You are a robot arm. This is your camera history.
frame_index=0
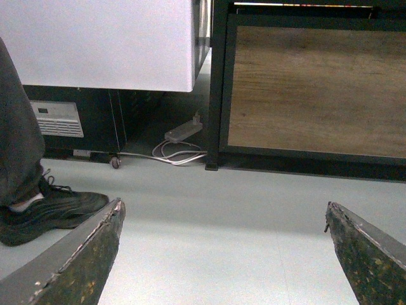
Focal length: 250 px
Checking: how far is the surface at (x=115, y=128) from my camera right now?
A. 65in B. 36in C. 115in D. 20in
B
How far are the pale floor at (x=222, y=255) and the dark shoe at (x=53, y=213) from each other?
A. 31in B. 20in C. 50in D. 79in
B
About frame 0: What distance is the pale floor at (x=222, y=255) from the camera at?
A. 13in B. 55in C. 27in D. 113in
C
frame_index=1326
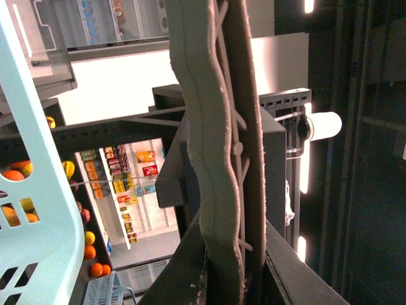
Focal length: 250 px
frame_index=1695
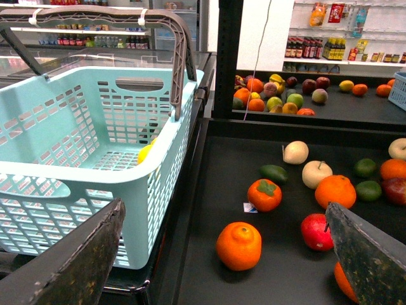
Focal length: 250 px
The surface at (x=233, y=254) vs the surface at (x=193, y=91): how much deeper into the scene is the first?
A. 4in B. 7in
A
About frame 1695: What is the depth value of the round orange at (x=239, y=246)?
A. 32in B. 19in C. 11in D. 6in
B
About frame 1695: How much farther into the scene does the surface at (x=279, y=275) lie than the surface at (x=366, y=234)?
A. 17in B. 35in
A
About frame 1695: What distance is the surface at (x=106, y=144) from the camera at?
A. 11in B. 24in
B
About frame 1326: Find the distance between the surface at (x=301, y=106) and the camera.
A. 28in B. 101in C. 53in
A
